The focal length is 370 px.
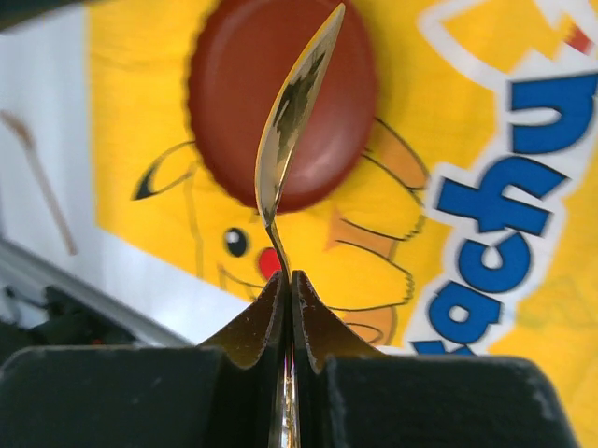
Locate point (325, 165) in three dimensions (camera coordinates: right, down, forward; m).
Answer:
(0.020, -0.047, 0.281)

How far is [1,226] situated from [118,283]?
303 mm

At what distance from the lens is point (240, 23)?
0.290 meters

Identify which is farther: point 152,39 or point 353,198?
point 152,39

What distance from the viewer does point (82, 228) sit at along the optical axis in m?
0.481

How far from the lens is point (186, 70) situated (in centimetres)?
32.8

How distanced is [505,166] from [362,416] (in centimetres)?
23.4

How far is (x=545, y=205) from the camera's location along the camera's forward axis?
218 mm

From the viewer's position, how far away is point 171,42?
1.086 feet

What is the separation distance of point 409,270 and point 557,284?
9.1 cm

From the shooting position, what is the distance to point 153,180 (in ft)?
1.269

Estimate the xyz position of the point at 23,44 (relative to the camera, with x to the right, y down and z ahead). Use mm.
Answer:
(-341, -227, 449)

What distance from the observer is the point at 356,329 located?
0.305 metres

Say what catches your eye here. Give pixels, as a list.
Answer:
- golden spoon (294, 113)

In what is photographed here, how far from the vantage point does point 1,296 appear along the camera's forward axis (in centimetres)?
66.1

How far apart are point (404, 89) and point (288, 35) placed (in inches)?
3.87

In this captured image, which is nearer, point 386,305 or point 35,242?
point 386,305

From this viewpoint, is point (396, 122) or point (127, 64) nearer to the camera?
point (396, 122)
